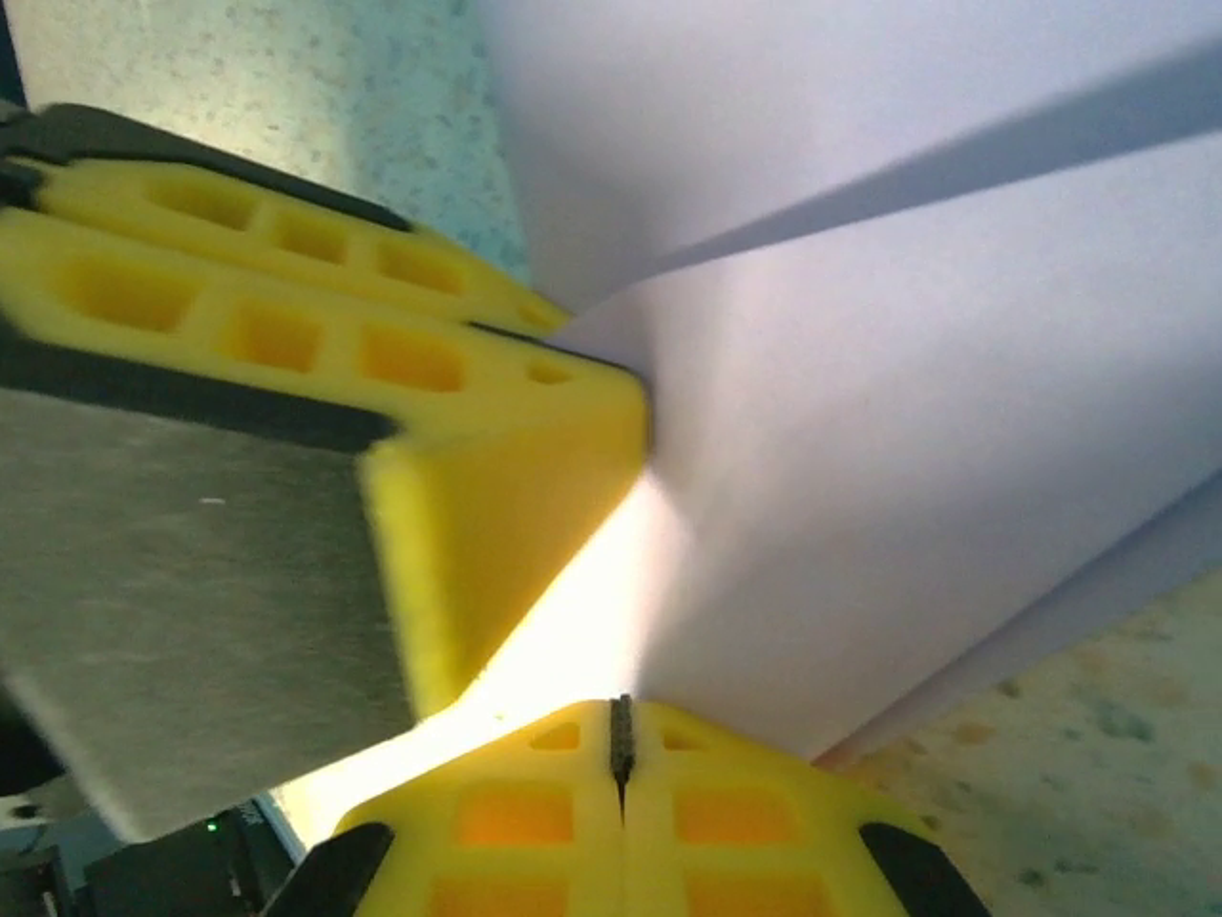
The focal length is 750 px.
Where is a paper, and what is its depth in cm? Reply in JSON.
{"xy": [923, 409], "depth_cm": 6.6}
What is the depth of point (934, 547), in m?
0.068
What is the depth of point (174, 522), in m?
0.054
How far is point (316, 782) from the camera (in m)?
0.257
